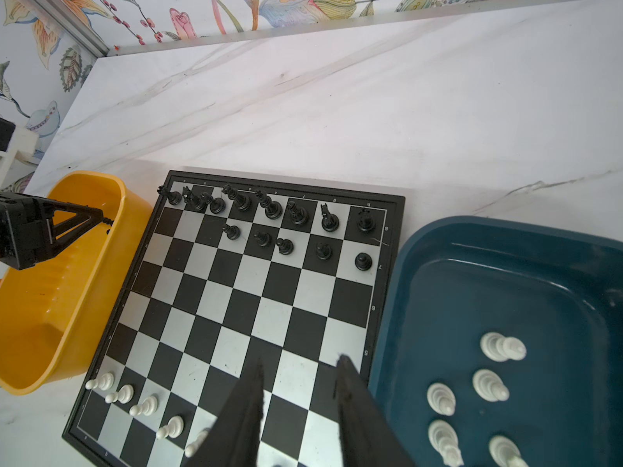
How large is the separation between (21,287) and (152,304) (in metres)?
0.211

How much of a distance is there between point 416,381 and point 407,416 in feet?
0.084

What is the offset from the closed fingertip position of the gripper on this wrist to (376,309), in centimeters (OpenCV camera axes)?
(6.4, 1.6, 14.2)

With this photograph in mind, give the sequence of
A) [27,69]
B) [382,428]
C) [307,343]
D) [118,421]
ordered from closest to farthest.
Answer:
1. [382,428]
2. [307,343]
3. [118,421]
4. [27,69]

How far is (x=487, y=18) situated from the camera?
0.318 meters

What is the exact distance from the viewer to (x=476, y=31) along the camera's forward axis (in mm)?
317

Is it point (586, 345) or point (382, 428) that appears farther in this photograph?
point (586, 345)

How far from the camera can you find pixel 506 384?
216 millimetres

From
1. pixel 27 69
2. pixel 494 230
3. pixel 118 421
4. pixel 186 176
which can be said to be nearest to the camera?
pixel 494 230

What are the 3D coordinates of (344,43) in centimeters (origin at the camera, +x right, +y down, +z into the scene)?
(4.6, -25.9, 36.9)

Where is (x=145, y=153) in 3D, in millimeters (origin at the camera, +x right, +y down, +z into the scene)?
(-279, -127, 417)

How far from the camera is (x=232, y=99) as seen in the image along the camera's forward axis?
398 millimetres

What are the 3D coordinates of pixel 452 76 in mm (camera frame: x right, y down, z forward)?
(164, -172, 308)

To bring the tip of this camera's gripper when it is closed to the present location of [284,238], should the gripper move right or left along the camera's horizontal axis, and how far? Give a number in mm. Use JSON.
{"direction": "left", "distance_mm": 24}

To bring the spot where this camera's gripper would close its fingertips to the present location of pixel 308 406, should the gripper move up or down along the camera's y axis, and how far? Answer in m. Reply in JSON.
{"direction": "down", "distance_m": 0.093}

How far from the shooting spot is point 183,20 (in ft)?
1.580

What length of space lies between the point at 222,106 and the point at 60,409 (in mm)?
441

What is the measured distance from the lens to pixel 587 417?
201mm

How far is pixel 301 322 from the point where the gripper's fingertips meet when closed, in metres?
0.160

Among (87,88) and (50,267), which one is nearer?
(50,267)

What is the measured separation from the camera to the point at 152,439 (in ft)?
0.845

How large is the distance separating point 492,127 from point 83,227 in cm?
49.7

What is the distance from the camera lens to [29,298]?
0.347 m

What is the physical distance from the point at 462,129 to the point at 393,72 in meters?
0.114

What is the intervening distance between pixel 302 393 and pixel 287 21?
20.41 inches

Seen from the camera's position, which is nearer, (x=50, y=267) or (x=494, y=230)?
(x=494, y=230)

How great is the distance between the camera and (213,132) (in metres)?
0.388
